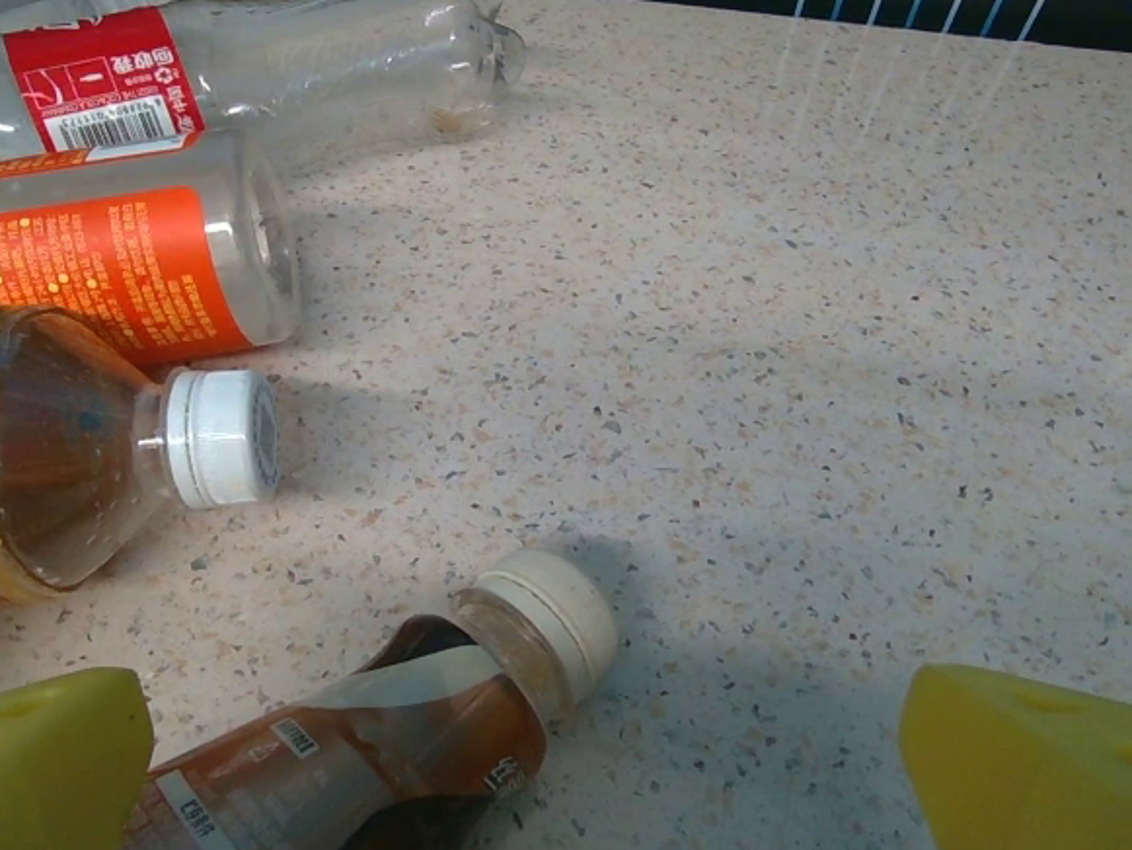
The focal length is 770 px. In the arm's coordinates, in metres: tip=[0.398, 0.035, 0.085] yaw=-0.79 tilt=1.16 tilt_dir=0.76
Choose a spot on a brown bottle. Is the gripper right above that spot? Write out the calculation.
Brown bottle: pixel (367, 780)
Spot straight below the gripper: (513, 815)
Offset right in the image ≈ -0.023 m
Offset up in the image ≈ -0.001 m
Image right, in the arm's axes = (cos(yaw), sin(yaw)) = (cos(-0.79), sin(-0.79)) = (0.704, -0.710)
Image up, in the arm's axes = (-sin(yaw), cos(yaw)) = (0.710, 0.704)
Move = offset right × image right + offset up × image up = -0.023 × (0.704, -0.710) + (-0.001) × (0.710, 0.704) = (-0.017, 0.016) m
Goal = tip + move = (0.398, 0.035) + (-0.017, 0.016) = (0.381, 0.051) m
Distance to move = √((-0.017)² + 0.016²) = 0.023 m
Lined up (within 0.02 m)? 0.023 ≥ 0.02, so no
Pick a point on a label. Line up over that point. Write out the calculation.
Label: pixel (104, 82)
Spot straight below the gripper: (513, 815)
Offset right in the image ≈ -0.121 m
Offset up in the image ≈ 0.188 m
Image right, in the arm's axes = (cos(yaw), sin(yaw)) = (cos(-0.79), sin(-0.79)) = (0.704, -0.710)
Image up, in the arm's axes = (-sin(yaw), cos(yaw)) = (0.710, 0.704)
Move = offset right × image right + offset up × image up = -0.121 × (0.704, -0.710) + 0.188 × (0.710, 0.704) = (0.048, 0.218) m
Goal = tip + move = (0.398, 0.035) + (0.048, 0.218) = (0.446, 0.253) m
Distance to move = √(0.048² + 0.218²) = 0.223 m
Lined up before moving (within 0.02 m)? 0.223 ≥ 0.02, so no
